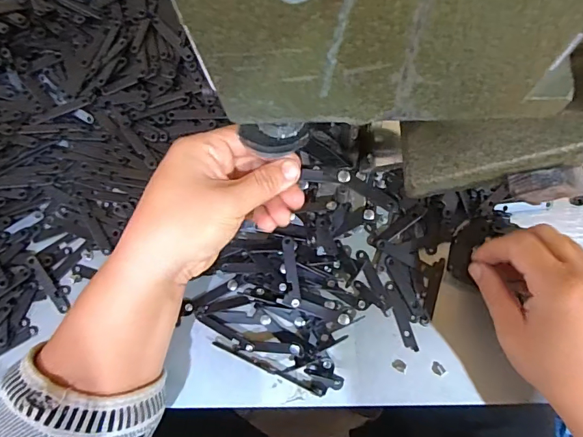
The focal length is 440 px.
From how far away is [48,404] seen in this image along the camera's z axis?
0.25 metres

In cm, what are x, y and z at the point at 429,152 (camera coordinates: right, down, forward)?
(5.9, -2.8, 18.4)

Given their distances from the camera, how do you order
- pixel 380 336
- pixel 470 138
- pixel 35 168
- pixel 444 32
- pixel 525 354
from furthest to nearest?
pixel 35 168, pixel 380 336, pixel 525 354, pixel 470 138, pixel 444 32

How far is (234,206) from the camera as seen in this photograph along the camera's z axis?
26.6 cm

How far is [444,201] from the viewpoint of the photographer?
1.093 ft

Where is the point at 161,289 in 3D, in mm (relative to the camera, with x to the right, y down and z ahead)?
(-78, 43, 269)

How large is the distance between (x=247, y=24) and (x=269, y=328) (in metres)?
0.28

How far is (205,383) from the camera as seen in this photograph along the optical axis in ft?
1.08

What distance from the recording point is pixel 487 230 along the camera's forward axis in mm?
333

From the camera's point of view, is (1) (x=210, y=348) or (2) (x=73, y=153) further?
(2) (x=73, y=153)

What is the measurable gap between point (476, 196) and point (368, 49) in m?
0.28

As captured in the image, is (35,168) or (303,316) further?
(35,168)

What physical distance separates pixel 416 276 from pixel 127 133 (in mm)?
265

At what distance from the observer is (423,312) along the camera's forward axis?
1.071ft

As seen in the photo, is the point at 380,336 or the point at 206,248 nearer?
the point at 206,248

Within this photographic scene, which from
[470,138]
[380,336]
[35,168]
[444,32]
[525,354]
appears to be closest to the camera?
[444,32]

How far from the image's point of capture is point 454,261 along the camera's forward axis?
13.13 inches

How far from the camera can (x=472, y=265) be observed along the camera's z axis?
1.027 ft

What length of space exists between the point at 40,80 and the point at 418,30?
0.40m

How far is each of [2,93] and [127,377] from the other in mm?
271

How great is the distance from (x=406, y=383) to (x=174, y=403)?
6.71 inches

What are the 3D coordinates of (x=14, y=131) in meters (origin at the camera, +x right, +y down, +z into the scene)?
(-0.226, -0.072, 0.377)

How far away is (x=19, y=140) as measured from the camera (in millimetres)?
374
